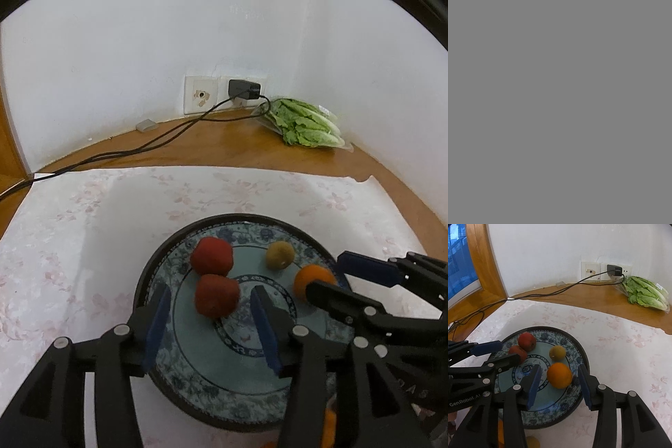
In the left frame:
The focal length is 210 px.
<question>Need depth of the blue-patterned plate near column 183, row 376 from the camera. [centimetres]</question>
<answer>10.5 centimetres</answer>
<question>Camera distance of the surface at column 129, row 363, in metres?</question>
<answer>0.058 metres</answer>
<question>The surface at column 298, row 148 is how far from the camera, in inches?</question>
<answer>15.4 inches</answer>
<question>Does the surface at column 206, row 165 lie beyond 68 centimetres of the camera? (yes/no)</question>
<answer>No</answer>
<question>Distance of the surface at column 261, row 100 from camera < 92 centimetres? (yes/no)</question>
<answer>Yes</answer>
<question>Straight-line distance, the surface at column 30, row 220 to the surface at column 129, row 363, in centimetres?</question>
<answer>23.2 centimetres</answer>
